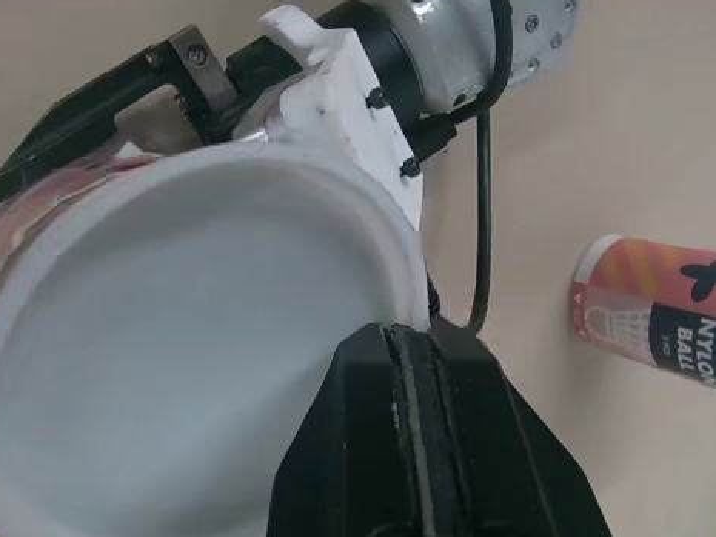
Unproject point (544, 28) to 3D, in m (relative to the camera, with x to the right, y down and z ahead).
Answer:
(0.064, -0.083, 0.208)

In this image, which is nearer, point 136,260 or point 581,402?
point 136,260

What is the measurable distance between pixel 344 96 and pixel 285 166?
0.080 m

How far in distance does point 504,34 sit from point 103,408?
16.1 centimetres

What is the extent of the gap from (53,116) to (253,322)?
0.105 metres

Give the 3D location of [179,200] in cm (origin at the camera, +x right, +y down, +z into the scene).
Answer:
(-2.5, -0.9, 8.4)

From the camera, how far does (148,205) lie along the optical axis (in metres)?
0.082

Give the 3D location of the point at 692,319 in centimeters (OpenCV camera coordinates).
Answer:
(15.7, 2.4, 28.0)

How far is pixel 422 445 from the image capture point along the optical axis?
2.55 inches

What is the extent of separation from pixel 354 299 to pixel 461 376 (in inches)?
1.26

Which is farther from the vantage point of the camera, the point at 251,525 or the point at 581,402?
the point at 581,402

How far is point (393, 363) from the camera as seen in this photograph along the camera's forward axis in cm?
7.5

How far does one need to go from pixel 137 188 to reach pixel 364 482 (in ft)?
0.143

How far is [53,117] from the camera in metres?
0.164

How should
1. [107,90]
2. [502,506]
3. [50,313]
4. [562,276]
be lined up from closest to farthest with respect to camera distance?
[502,506] < [50,313] < [107,90] < [562,276]

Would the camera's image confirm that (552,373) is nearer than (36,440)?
No

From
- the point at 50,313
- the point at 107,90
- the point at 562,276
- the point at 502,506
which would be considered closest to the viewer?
the point at 502,506

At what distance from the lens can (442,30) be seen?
0.633ft

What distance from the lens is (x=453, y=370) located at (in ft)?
0.241

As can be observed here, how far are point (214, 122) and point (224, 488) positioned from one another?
11.7 cm

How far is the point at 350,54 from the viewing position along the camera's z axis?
0.164 m

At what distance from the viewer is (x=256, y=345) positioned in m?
0.101

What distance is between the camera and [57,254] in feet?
0.230
